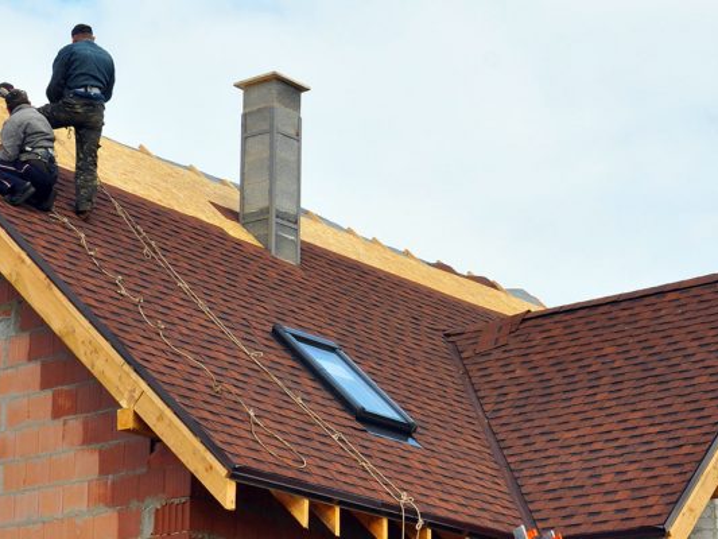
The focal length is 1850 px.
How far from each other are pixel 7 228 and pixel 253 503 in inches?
112

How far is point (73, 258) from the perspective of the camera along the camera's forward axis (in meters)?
14.7

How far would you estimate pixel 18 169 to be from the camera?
14929 mm

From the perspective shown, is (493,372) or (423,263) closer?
(493,372)

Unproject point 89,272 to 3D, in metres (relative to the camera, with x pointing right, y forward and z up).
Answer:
(-2.12, 14.67, -0.03)

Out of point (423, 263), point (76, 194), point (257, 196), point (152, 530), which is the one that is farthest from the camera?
point (423, 263)

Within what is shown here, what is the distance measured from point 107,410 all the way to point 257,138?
623 cm

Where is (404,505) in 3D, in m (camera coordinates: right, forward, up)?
(0.35, 13.96, -1.78)

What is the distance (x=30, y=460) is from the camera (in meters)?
14.1

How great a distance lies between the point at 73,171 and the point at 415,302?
4.68m

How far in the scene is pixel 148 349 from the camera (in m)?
13.9

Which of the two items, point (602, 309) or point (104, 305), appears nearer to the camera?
point (104, 305)

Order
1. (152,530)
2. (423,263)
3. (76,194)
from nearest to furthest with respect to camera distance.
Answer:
(152,530) < (76,194) < (423,263)

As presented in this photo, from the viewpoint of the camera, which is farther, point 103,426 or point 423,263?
point 423,263

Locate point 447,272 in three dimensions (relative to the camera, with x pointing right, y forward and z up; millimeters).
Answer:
(1102, 22950, -42)

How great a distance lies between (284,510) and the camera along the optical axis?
1380cm

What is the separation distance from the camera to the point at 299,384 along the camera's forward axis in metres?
15.3

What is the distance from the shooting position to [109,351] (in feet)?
43.8

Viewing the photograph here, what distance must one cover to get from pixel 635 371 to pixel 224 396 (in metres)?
5.01

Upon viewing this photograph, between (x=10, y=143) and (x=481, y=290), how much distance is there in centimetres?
910

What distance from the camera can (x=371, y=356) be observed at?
57.5 feet

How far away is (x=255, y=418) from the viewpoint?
1387cm

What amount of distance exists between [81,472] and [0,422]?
989 mm
